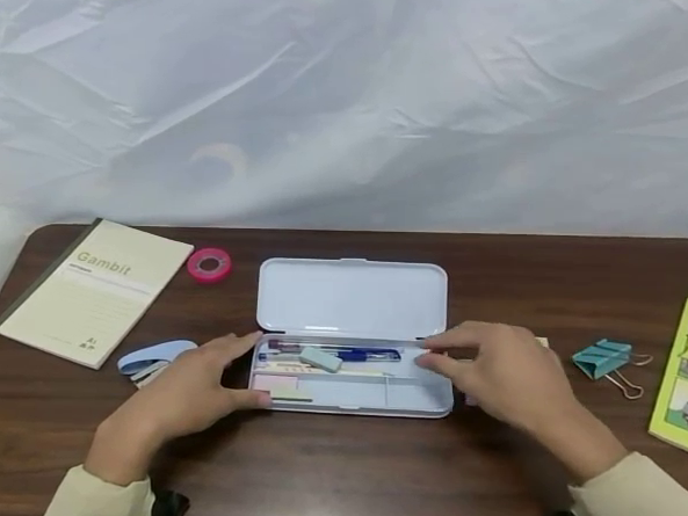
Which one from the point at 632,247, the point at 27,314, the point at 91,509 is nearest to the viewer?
the point at 91,509

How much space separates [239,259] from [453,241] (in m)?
0.284

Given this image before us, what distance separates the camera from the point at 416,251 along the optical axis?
0.710 meters

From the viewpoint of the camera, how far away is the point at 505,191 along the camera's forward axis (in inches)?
26.28

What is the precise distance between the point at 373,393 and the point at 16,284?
1.459 ft

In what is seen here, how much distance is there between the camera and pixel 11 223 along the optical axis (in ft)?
2.042

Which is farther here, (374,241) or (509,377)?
(374,241)

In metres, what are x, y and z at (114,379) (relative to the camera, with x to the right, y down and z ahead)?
(-0.238, 0.140, 0.530)

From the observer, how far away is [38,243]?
0.657m

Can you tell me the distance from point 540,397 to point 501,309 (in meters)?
0.199

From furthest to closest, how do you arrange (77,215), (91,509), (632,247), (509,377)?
(632,247) → (77,215) → (509,377) → (91,509)

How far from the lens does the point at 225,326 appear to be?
1.965ft

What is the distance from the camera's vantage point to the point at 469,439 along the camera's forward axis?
514 mm

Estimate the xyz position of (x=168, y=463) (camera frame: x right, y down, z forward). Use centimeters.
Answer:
(-16.5, 21.5, 48.2)

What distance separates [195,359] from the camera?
0.460 meters

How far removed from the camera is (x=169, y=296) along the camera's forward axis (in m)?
0.614

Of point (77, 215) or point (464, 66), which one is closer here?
point (464, 66)

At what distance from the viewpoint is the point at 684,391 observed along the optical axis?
562 millimetres

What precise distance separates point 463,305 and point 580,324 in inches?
4.85

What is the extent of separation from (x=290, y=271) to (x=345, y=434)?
0.195 metres

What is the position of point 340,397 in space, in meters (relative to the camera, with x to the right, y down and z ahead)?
(-0.004, 0.153, 0.522)

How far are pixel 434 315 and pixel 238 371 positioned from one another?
0.718 feet
